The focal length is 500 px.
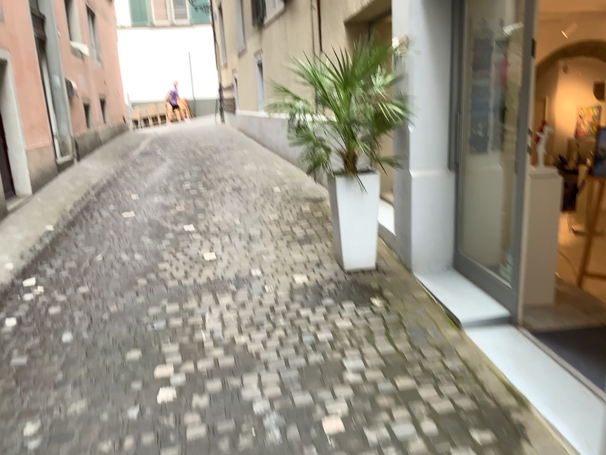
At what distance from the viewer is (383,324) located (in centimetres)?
287

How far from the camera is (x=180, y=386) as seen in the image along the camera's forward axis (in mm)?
2389

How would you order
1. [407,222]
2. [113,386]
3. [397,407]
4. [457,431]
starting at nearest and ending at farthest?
1. [457,431]
2. [397,407]
3. [113,386]
4. [407,222]

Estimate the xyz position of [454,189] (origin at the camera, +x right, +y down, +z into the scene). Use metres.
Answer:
(1.08, -0.26, 3.47)

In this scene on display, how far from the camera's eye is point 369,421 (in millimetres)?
2062

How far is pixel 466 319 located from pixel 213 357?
141 centimetres

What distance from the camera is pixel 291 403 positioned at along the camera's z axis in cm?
222

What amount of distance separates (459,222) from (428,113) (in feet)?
2.66

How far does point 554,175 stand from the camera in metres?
2.95

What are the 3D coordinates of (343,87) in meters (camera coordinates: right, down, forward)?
(0.29, -0.89, 3.20)

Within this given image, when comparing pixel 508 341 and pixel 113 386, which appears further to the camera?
pixel 508 341

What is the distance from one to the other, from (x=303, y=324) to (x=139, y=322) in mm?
995

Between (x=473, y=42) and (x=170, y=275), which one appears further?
(x=170, y=275)

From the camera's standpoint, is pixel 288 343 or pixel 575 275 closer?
pixel 288 343

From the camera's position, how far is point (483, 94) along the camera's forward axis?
11.2 feet

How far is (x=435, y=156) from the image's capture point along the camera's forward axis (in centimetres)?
342

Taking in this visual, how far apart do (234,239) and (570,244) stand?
282cm

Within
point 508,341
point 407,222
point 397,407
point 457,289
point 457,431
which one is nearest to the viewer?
point 457,431

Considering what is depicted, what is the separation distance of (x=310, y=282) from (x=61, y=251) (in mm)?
2313

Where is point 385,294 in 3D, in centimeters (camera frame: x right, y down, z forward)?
(57, 43, 327)

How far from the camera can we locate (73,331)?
2.97 m

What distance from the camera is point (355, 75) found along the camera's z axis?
319 centimetres

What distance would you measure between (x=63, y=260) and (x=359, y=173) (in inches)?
99.6
